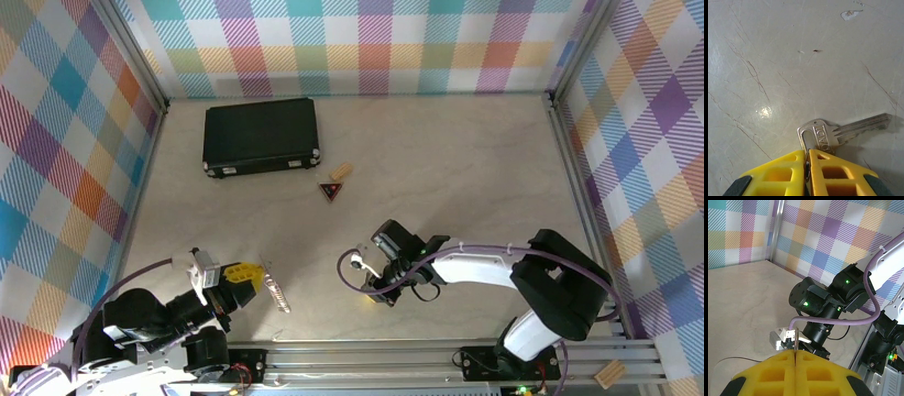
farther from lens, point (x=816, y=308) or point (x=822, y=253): point (x=822, y=253)
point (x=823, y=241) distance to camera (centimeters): 88.2
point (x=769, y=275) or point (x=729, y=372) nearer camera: point (x=729, y=372)
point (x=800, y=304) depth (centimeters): 31.5
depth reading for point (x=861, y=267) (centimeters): 36.2
